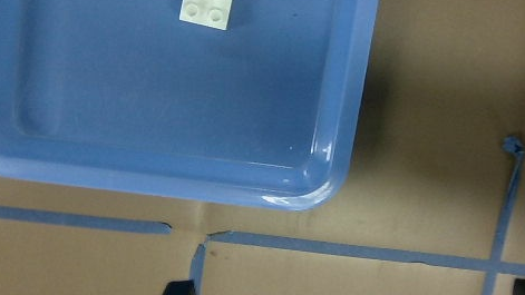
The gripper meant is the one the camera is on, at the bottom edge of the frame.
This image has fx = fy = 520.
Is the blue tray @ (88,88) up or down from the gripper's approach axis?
It's up.
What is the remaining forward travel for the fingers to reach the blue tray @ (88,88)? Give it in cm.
It's 23.7 cm.
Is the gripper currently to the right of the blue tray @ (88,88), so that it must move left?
yep
